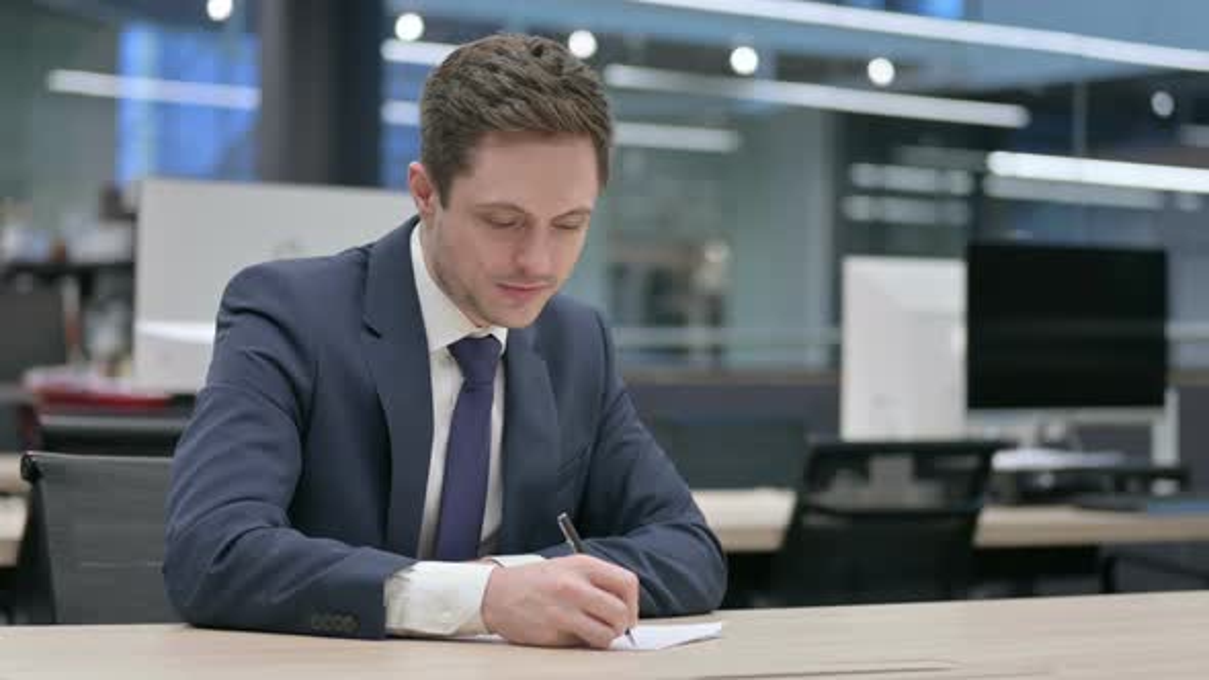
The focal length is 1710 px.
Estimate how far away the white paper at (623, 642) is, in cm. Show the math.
Edges: (462, 639), (722, 622)
True span ≈ 25.8 cm
Span in the image = √((722 − 462)² + (639 − 622)²) = 261 px
Depth = focal length × true span ÷ span in the image = 1710 × 25.8 ÷ 261 = 169.0 cm
